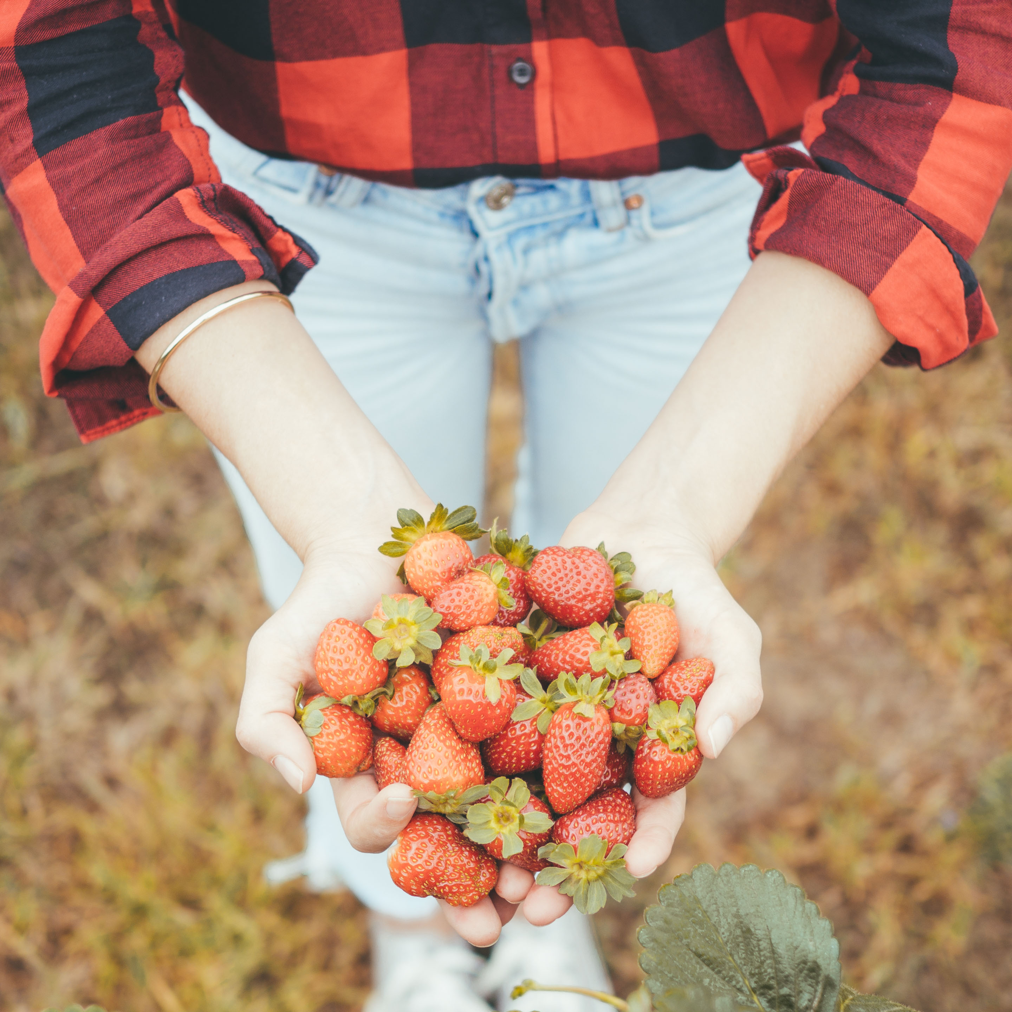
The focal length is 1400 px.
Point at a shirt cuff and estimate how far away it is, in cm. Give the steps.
Location: (871, 254)
Opposite edges: (746, 155), (985, 339)
Size in the image = sqrt((985 - 746)**2 + (339 - 155)**2) = 302 px
True size ~ 13.9 cm
Distance from the camera = focal length * true size / size in the image = 1400 * 13.9 / 302 = 64.4 cm
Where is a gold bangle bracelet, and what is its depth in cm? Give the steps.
Location: (195, 327)
Opposite edges: (148, 383), (279, 291)
Size in the image = sqrt((279 - 148)**2 + (383 - 291)**2) = 160 px
True size ~ 7.3 cm
Distance from the camera = focal length * true size / size in the image = 1400 * 7.3 / 160 = 63.9 cm
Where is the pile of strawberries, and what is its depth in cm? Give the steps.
Location: (508, 708)
Opposite edges: (381, 602), (633, 815)
Size in the image = sqrt((633 - 381)**2 + (815 - 602)**2) = 330 px
True size ~ 14.6 cm
Distance from the camera = focal length * true size / size in the image = 1400 * 14.6 / 330 = 61.9 cm
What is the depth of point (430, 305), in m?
0.78
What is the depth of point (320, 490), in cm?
64.9
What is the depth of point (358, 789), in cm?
63.1
